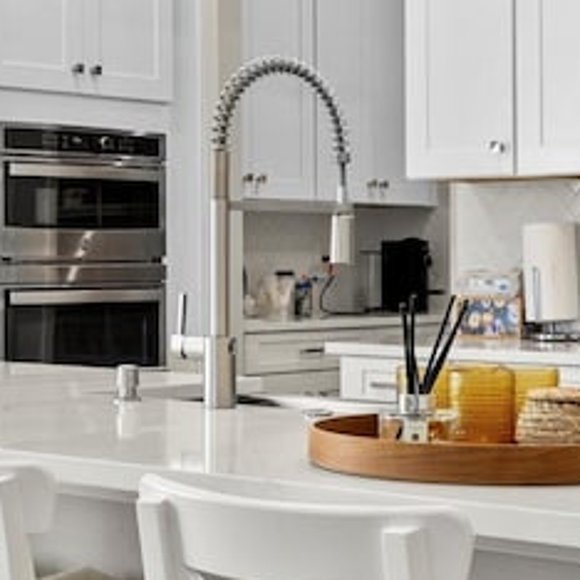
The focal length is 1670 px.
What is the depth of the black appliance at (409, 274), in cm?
702.0
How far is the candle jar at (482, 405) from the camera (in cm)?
211.1
